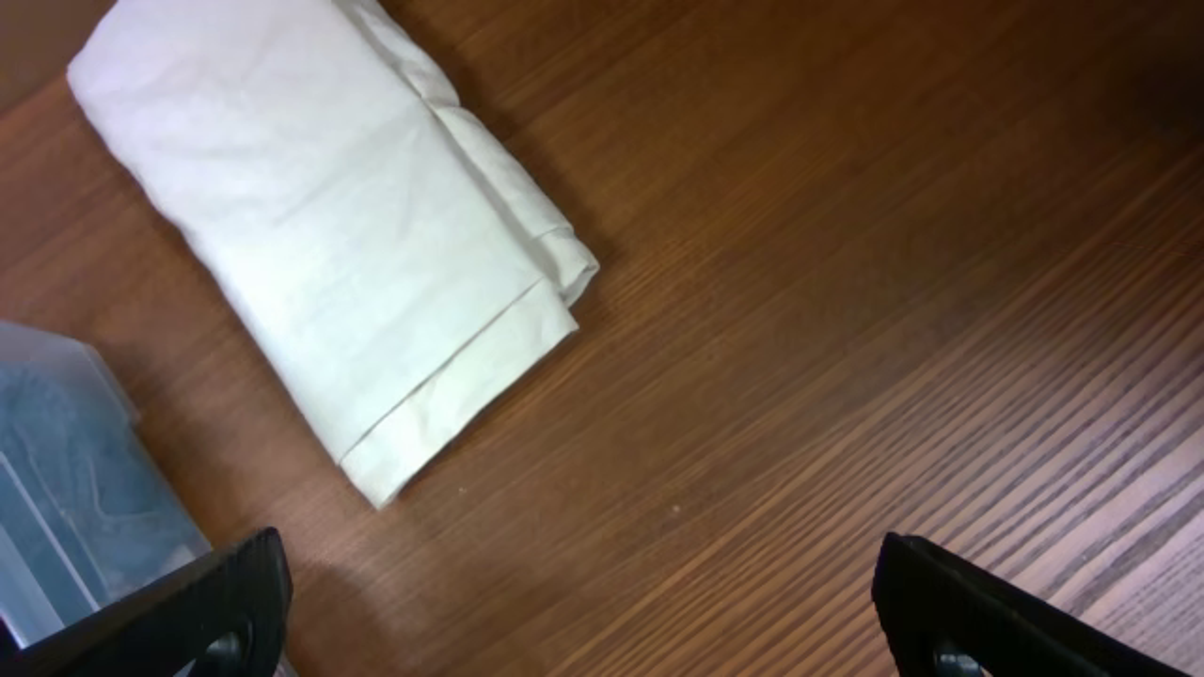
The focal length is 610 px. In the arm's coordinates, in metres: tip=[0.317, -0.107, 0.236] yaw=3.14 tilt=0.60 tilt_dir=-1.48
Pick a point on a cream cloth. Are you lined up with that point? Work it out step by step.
Cream cloth: pixel (399, 262)
Spot straight below the gripper: (627, 472)
Error right in the image: about -0.122 m
Error up in the image: about 0.112 m
Image right, in the arm's axes = (cos(yaw), sin(yaw)) = (cos(3.14), sin(3.14)) = (-1.000, 0.002)
Image up, in the arm's axes = (-sin(yaw), cos(yaw)) = (-0.002, -1.000)
Move = error right * image right + error up * image up = -0.122 * (-1.000, 0.002) + 0.112 * (-0.002, -1.000) = (0.122, -0.112) m
New position = tip + move = (0.317, -0.107) + (0.122, -0.112) = (0.439, -0.219) m
Length of the move = sqrt(0.122^2 + (-0.112)^2) = 0.166 m
Lined up (within 0.02 m)? 0.166 >= 0.02, so no
